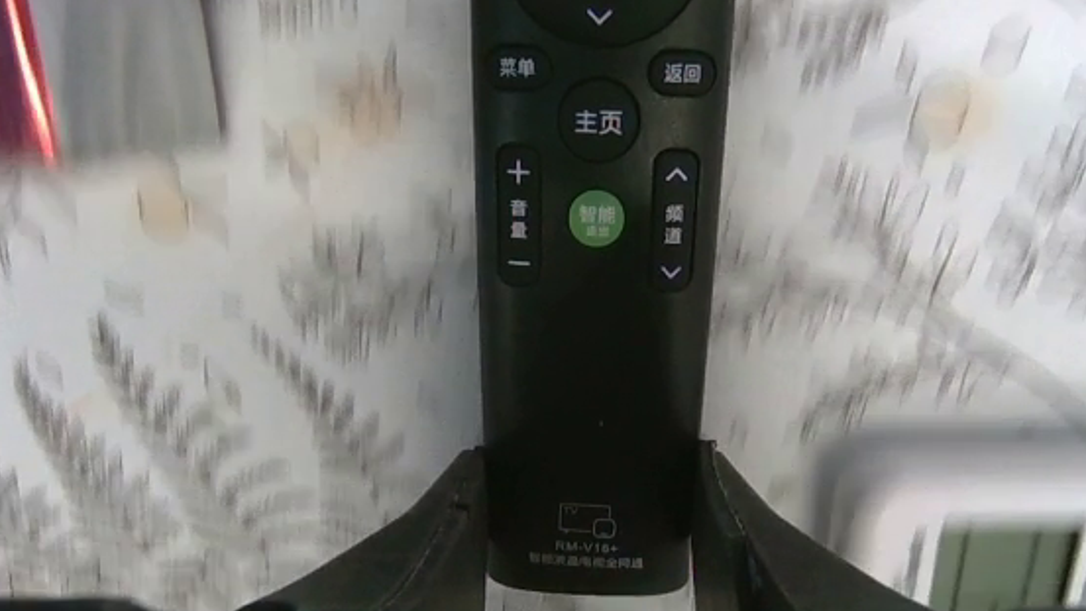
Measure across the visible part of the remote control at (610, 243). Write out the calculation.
Actual size ≈ 3.7 cm
Edge pixels: (480, 243), (715, 243)
Size in the image = 715 − 480 = 235 px
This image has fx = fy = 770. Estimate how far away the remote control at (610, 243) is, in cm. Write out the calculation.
Depth = focal length × actual size / size in the image = 770 × 3.7 / 235 = 12.1 cm
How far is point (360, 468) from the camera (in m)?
0.152
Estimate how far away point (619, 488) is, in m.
0.135
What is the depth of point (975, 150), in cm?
13.1
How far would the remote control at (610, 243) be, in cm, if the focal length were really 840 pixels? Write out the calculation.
Depth = focal length × actual size / size in the image = 840 × 3.7 / 235 = 13.2 cm
